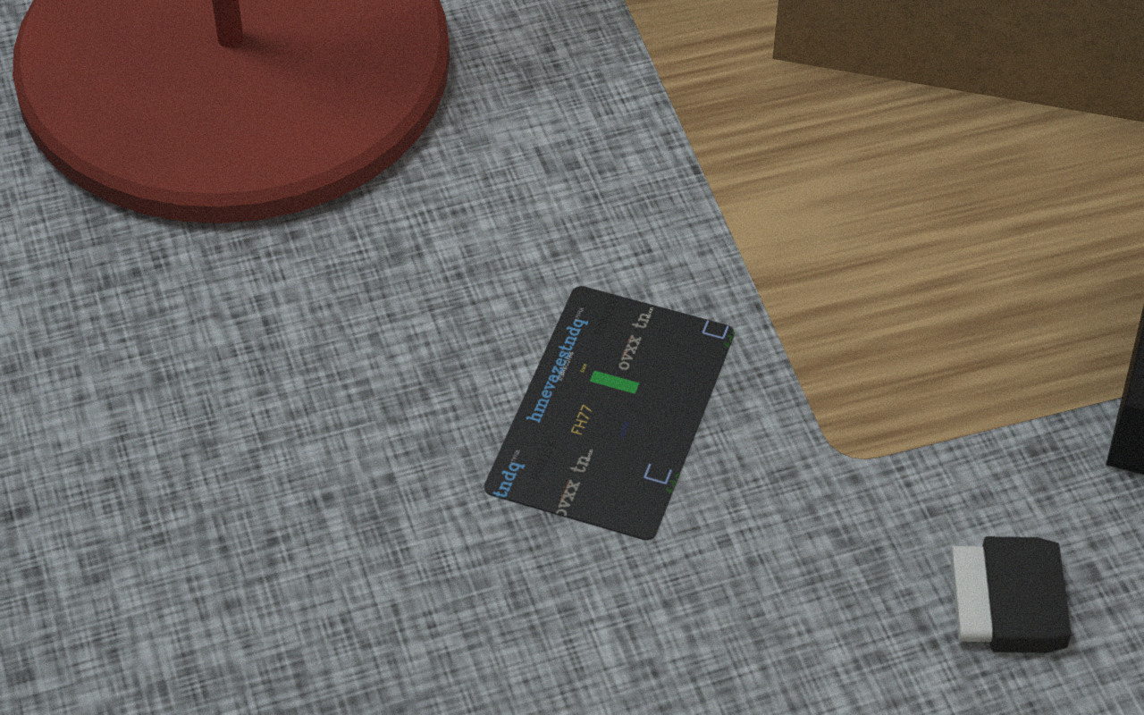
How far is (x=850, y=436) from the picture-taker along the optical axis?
729mm

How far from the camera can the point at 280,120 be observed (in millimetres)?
791

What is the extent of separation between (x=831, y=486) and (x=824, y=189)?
0.121 metres

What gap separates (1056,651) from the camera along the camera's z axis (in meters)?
0.683

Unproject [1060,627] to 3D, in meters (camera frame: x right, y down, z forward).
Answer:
(0.138, 0.076, 0.677)

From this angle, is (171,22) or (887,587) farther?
(171,22)

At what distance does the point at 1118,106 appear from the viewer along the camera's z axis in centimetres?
81.0

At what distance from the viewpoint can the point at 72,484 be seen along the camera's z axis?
716 mm

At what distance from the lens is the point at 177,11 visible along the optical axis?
823mm

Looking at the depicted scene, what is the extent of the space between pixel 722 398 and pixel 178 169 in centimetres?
19.3

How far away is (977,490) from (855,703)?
8.5cm

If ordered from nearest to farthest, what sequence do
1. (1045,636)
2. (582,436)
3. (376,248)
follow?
(1045,636) → (582,436) → (376,248)

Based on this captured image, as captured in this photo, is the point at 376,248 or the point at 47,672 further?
the point at 376,248

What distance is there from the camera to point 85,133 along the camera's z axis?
0.787 metres

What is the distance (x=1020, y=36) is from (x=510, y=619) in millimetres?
269

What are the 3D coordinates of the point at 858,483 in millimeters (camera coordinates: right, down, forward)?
(86, 38, 718)

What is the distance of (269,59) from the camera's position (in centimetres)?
80.9

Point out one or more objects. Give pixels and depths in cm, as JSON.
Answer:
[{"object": "plug", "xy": [1011, 594], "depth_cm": 68.4}]
